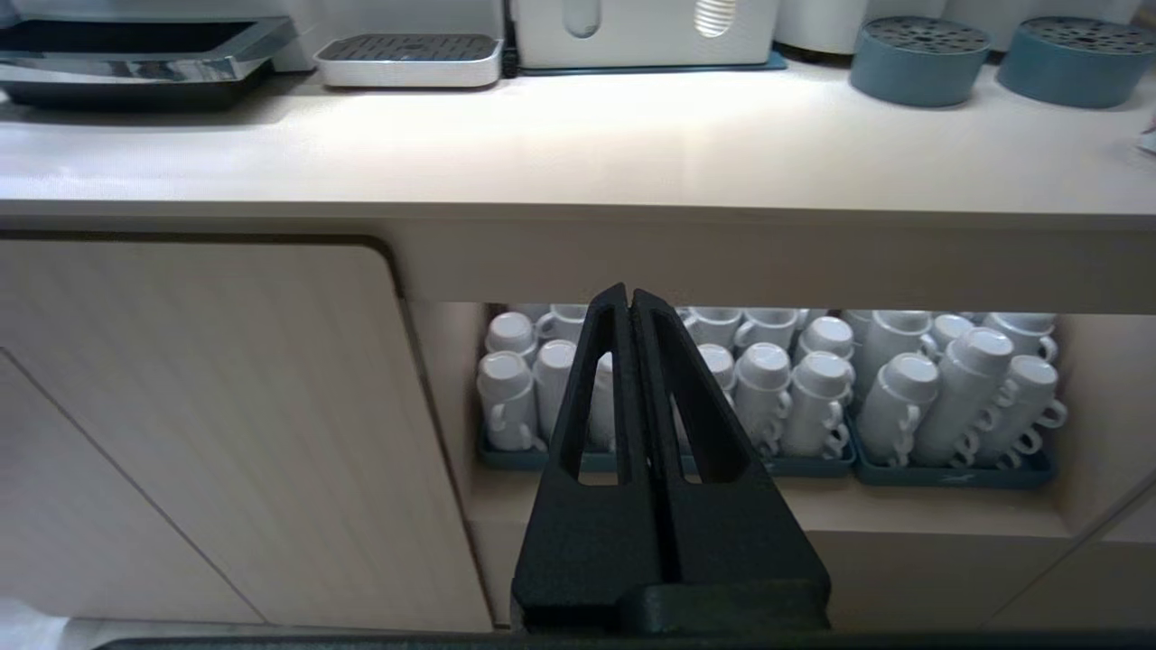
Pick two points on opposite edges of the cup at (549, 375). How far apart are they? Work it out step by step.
Actual size ≈ 11.8 cm
Endpoints: (538, 420), (559, 340)
Apparent size = √((559 - 538)² + (420 - 340)²) = 83 px
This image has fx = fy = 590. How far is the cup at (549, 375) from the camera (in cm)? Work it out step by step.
Depth = focal length × actual size / apparent size = 590 × 11.8 / 83 = 83.9 cm
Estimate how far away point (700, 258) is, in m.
0.48
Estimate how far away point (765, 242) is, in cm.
46.4
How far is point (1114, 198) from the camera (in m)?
0.45
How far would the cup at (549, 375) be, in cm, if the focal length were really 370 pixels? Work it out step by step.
Depth = focal length × actual size / apparent size = 370 × 11.8 / 83 = 52.6 cm
